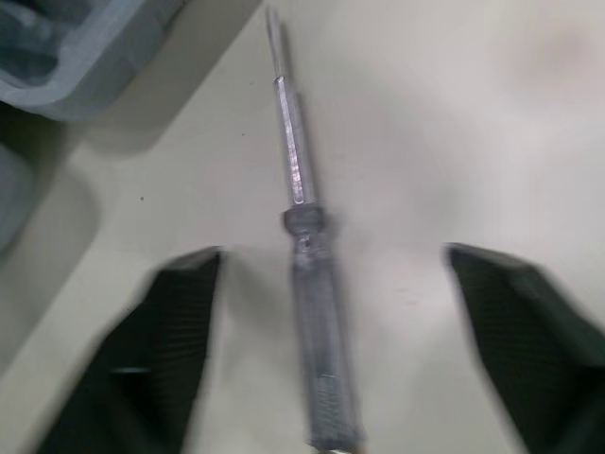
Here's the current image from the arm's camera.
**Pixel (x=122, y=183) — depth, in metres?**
About 0.11 m from the camera.

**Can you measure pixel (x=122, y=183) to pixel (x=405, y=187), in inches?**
Roughly 3 in.

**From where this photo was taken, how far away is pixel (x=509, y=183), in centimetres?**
Its depth is about 10 cm.

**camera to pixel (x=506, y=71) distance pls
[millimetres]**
That's 107 mm.

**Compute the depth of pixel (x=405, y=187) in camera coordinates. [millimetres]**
It's roughly 103 mm from the lens.

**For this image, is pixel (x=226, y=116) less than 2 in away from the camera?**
no

